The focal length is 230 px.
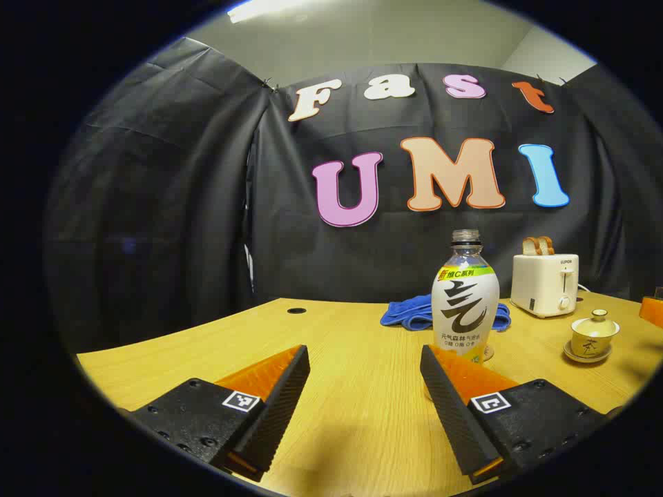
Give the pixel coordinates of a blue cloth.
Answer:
[409, 310]

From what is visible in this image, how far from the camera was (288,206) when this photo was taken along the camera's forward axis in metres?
0.824

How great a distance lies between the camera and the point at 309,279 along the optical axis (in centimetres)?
83.0

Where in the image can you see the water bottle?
[465, 297]

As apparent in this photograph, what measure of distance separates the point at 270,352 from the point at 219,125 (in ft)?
3.077

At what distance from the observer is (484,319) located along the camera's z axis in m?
0.151

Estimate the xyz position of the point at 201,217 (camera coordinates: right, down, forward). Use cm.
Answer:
(-46.6, -12.2, 68.2)

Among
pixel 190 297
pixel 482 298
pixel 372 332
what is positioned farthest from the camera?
pixel 190 297

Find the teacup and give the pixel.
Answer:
[593, 337]

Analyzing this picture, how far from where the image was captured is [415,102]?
665 millimetres

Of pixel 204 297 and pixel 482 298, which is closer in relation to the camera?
pixel 482 298

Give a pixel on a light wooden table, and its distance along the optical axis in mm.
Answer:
[354,414], 169 mm

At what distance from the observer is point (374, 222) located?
2.450 ft

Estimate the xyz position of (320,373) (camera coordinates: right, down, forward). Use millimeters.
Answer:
(-23, 200, 268)

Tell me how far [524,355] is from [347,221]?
0.698 meters

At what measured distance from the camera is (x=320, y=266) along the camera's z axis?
825 mm

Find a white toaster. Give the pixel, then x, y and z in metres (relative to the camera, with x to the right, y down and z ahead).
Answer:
(545, 284), at (0.453, 0.089, 0.302)

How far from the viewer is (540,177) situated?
1.576 feet

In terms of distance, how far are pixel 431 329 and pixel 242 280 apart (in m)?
0.677

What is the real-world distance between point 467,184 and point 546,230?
35.1 centimetres

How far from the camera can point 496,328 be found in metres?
0.310

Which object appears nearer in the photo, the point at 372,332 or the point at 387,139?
the point at 372,332
